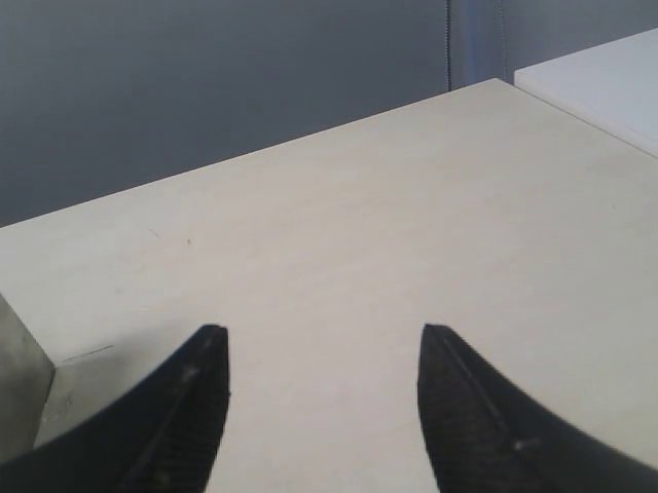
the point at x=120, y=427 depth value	0.074 meters
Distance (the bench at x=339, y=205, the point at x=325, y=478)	0.280 meters
